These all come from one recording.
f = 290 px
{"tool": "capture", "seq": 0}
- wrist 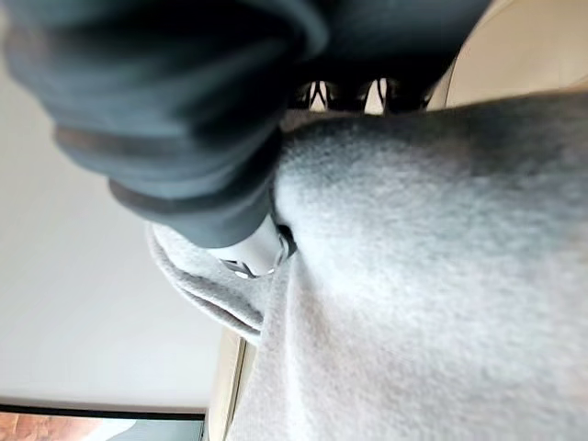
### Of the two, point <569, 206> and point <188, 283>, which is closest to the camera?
point <569, 206>

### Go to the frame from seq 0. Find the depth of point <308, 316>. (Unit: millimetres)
~106mm

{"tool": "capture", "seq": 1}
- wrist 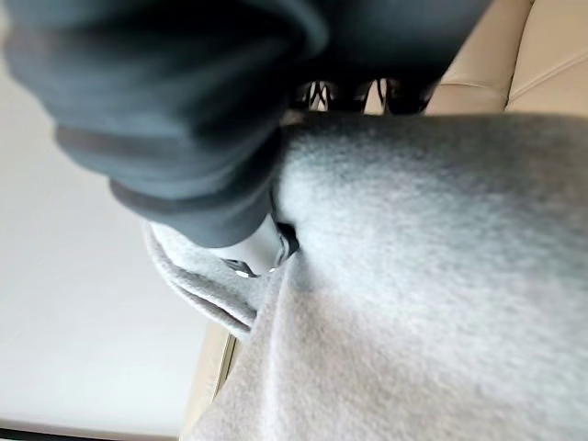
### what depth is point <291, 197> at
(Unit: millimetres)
~94mm

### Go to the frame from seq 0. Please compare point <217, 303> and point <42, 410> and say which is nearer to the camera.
point <217, 303>

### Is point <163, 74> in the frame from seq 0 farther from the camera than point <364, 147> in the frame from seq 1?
nope

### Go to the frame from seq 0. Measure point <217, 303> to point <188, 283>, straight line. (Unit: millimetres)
~14mm

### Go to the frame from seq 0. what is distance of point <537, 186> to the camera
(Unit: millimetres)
~66mm

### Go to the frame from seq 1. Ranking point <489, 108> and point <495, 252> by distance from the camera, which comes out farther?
point <489, 108>

